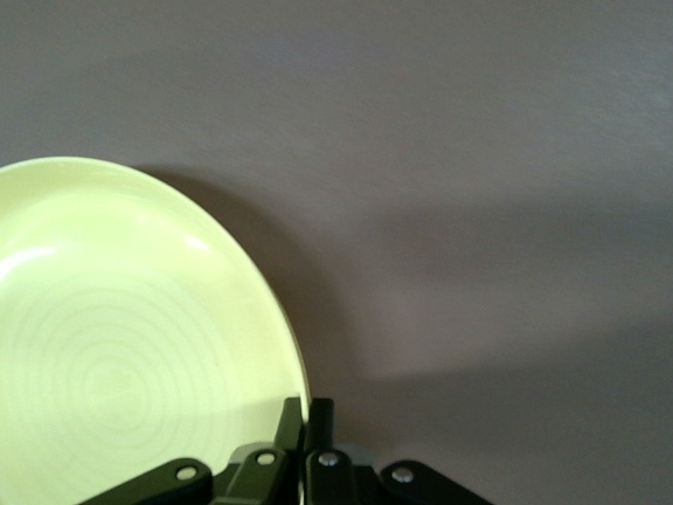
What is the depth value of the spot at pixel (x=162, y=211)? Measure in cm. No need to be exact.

17 cm

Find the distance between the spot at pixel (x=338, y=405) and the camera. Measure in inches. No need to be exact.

7 in

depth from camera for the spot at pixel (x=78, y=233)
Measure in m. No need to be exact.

0.18 m

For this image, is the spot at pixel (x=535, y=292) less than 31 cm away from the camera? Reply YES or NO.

YES

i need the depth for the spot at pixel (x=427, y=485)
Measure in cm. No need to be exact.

10 cm

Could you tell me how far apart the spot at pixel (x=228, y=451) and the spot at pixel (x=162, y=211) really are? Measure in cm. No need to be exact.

10 cm

